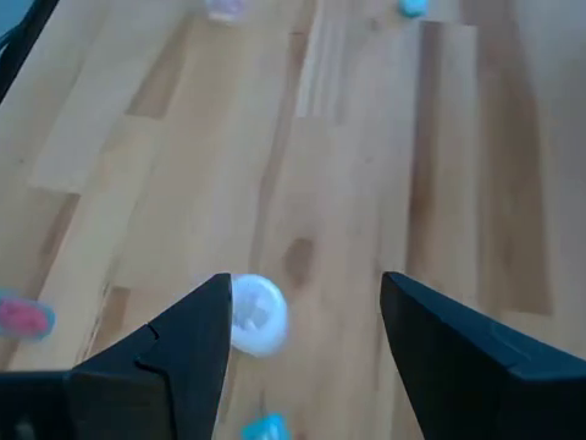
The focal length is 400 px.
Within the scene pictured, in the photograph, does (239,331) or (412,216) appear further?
(412,216)

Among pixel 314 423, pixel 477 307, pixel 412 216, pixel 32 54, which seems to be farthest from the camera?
pixel 32 54

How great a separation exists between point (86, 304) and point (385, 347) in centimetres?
18.0

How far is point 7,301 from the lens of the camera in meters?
0.193

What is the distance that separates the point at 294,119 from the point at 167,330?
0.790 feet

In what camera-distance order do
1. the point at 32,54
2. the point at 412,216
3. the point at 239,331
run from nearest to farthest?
the point at 239,331, the point at 412,216, the point at 32,54

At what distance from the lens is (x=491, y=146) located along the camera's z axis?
0.282 metres

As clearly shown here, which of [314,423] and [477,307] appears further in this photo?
[477,307]

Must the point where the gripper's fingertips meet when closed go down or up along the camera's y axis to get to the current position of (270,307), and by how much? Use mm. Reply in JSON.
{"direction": "down", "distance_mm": 20}

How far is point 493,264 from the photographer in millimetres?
248

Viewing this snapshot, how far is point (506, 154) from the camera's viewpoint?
0.917 feet

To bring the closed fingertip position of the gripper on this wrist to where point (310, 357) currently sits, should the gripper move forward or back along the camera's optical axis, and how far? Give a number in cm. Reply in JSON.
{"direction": "forward", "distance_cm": 11.6}

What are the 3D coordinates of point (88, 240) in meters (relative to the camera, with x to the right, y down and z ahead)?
(-0.134, 0.013, 0.252)

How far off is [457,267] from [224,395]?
15.8cm

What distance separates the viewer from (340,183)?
0.270 metres

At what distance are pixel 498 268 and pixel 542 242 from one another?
35 mm

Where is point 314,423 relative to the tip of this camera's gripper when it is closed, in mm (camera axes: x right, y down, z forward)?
(6, 91, 103)

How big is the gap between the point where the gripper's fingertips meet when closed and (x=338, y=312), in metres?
0.133

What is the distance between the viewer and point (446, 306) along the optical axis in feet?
0.279

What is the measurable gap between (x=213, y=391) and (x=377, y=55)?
297 millimetres

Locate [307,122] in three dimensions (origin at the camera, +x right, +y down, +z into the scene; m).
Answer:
(0.010, -0.071, 0.289)

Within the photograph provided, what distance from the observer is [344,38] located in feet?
1.055

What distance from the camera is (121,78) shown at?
30.5cm

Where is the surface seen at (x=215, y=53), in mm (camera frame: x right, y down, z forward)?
(-63, -134, 316)

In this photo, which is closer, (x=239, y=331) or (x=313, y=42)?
(x=239, y=331)

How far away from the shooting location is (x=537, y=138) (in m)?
0.284

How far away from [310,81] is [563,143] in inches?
7.26
